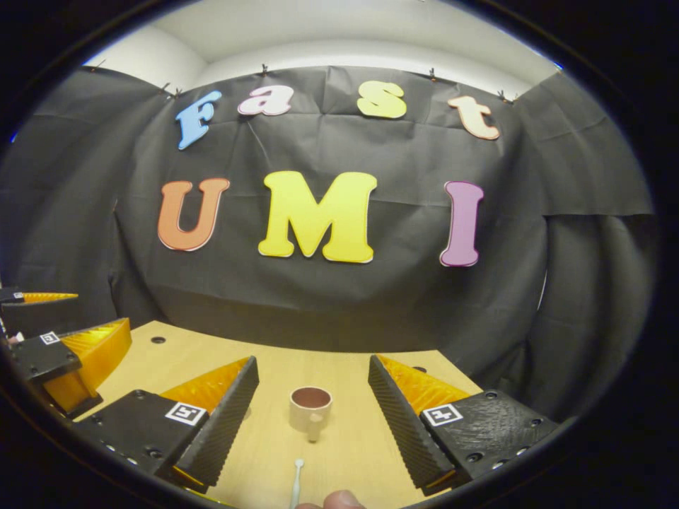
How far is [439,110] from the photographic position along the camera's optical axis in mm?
702

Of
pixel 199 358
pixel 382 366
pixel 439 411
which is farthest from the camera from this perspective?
pixel 199 358

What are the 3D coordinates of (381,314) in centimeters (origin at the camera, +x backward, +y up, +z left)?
(-68.8, -21.3, -13.6)

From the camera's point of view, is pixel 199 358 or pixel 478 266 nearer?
pixel 199 358

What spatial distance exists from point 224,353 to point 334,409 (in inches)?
15.26

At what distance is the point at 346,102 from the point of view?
70.9cm

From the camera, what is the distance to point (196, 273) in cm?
65.6

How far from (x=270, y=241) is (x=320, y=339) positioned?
39.6 cm

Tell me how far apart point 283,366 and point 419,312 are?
46.7 cm

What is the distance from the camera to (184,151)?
0.671 meters

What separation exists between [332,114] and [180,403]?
3.113 ft

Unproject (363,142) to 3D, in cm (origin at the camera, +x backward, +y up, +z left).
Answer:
(-70.7, 44.7, -9.2)

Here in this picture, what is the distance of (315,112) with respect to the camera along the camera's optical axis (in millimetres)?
710

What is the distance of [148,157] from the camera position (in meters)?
0.619

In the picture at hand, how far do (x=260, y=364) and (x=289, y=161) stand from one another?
73.9cm

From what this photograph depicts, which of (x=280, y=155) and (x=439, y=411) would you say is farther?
(x=280, y=155)

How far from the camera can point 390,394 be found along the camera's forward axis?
3.81 inches

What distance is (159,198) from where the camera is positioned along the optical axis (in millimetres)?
662

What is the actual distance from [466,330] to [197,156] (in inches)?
49.43

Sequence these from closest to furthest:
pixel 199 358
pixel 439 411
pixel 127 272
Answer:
pixel 439 411 → pixel 199 358 → pixel 127 272

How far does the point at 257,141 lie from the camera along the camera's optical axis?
0.695 meters

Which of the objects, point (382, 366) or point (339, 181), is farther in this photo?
point (339, 181)

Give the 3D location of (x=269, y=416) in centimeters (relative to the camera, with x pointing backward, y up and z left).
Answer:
(-34.3, -38.6, 13.7)
